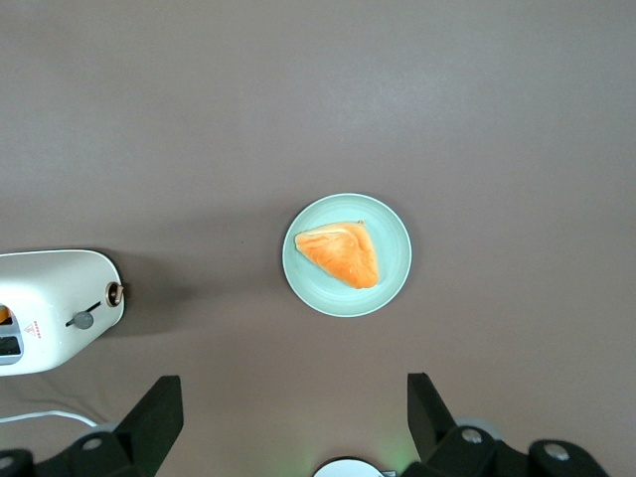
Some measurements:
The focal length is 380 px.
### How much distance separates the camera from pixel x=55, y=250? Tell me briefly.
Its depth is about 60.2 cm.

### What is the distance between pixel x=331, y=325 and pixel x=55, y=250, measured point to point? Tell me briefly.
The distance is about 45.8 cm.

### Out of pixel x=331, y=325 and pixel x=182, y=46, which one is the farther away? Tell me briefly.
Looks like pixel x=331, y=325.

